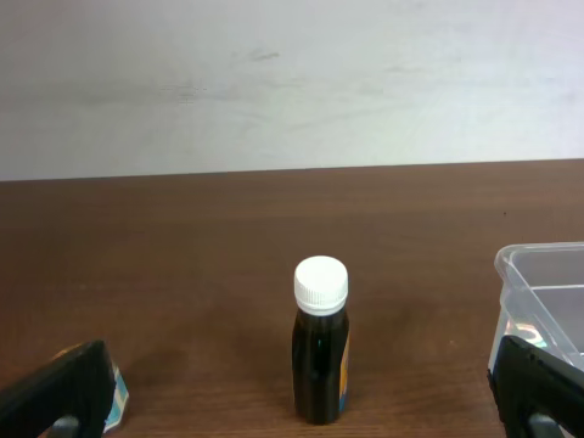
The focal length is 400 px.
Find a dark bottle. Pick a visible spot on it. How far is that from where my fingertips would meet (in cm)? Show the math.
Where the fingertips would meet: pixel (302, 359), depth ≈ 9.5 cm
Dark bottle: pixel (320, 333), depth ≈ 22.0 cm
Ahead = object depth - fingertip depth = 22.0 - 9.5 = 12.5 cm
Right of the fingertips ≈ 0.9 cm
Down from the fingertips ≈ 3.0 cm
Straight-line distance = √(ahead² + right² + down²) = √(12.5² + 0.9² + 3.0²) = 12.9 cm
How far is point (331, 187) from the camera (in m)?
0.564
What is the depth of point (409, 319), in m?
0.338
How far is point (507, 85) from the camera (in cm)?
57.0
